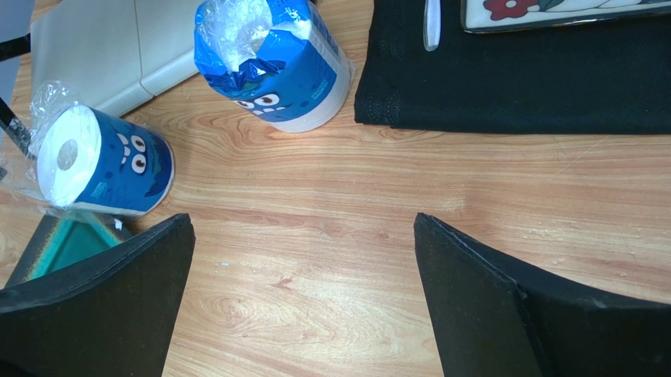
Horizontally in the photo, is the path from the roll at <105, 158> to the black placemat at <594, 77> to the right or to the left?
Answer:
right
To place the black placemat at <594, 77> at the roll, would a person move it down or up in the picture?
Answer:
down
